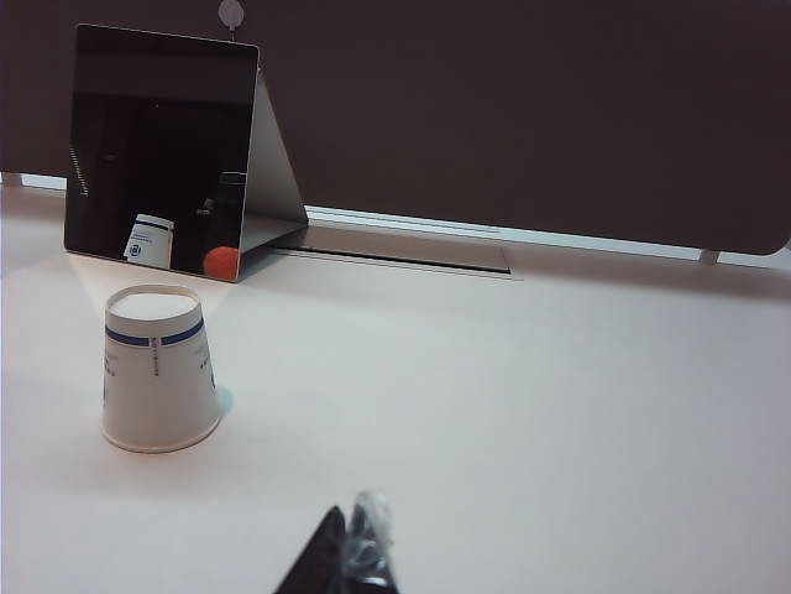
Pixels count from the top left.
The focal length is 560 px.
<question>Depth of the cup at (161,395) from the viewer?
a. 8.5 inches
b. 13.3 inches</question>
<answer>b. 13.3 inches</answer>
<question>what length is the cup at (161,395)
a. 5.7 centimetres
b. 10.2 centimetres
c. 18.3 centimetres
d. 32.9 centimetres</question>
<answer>b. 10.2 centimetres</answer>
